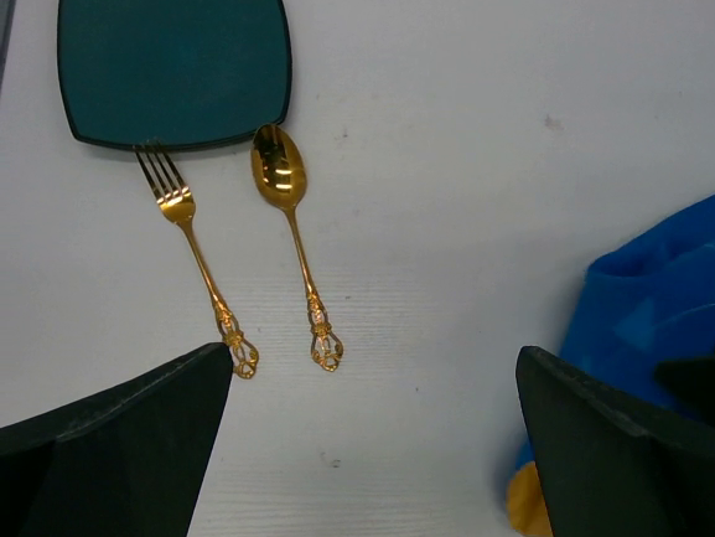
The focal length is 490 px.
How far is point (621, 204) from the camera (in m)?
0.435
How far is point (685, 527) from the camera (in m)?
0.063
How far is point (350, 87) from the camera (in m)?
0.431
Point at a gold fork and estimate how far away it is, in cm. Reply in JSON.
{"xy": [198, 261], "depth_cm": 38.6}
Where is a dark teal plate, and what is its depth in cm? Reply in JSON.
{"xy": [174, 62], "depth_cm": 39.8}
